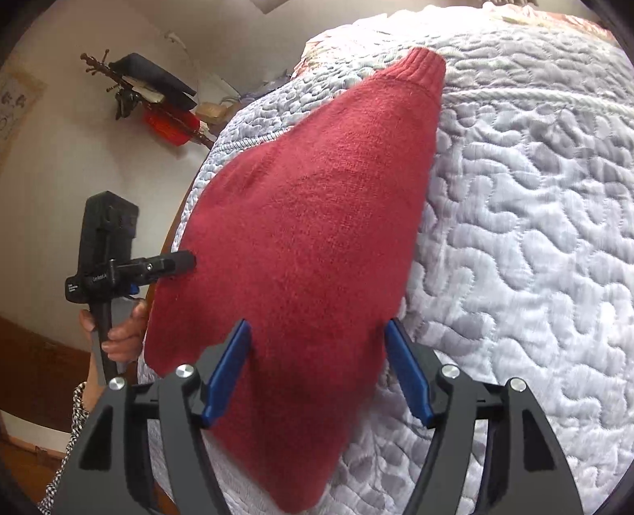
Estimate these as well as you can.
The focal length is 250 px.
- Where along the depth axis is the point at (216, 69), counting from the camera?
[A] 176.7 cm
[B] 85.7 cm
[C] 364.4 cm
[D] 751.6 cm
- [A] 176.7 cm
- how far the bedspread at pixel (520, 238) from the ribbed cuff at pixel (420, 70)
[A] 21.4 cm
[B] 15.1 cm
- [B] 15.1 cm
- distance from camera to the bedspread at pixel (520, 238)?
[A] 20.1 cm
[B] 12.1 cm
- [B] 12.1 cm
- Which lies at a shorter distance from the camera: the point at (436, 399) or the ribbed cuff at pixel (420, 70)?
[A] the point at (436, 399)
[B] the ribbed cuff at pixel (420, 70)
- [A] the point at (436, 399)
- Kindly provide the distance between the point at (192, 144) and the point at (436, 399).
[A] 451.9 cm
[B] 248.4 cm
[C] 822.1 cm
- [B] 248.4 cm
